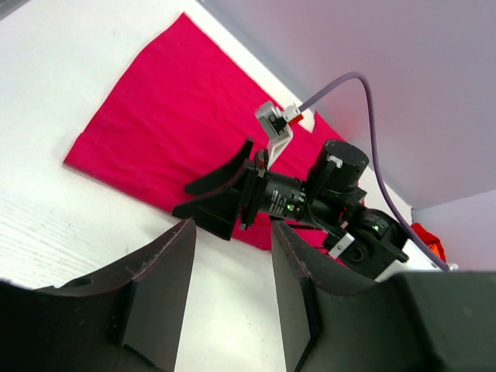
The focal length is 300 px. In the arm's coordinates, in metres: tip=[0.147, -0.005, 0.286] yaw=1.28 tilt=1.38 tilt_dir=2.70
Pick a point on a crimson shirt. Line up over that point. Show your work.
Crimson shirt: pixel (171, 116)
Spot straight below the gripper: (87, 285)
Gap right in the image ~ 0.071 m
Gap up in the image ~ 0.279 m
Image right, in the arm's axes = (cos(yaw), sin(yaw)) = (cos(1.28), sin(1.28)) = (0.287, 0.958)
Image up, in the arm's axes = (-sin(yaw), cos(yaw)) = (-0.958, 0.287)
Move = gap right * image right + gap up * image up = 0.071 * (0.287, 0.958) + 0.279 * (-0.958, 0.287) = (-0.247, 0.148) m
New position = tip + move = (0.147, -0.005) + (-0.247, 0.148) = (-0.100, 0.143) m
Distance to move = sqrt((-0.247)**2 + 0.148**2) = 0.288 m
Lined up before moving (within 0.02 m)? 0.288 >= 0.02, so no
